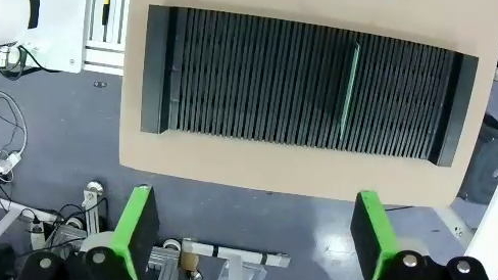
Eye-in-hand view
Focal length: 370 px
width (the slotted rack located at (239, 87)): 175 millimetres
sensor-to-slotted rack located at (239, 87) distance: 511 millimetres
